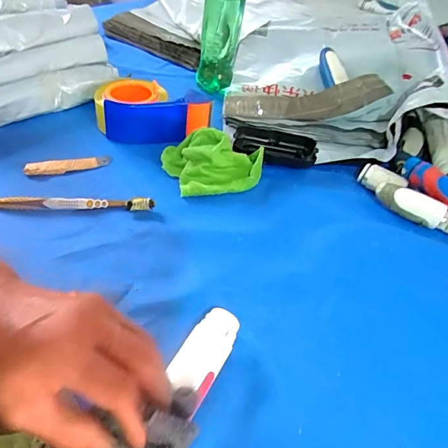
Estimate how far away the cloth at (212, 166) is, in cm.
51.0
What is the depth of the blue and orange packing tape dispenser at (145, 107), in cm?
56.5
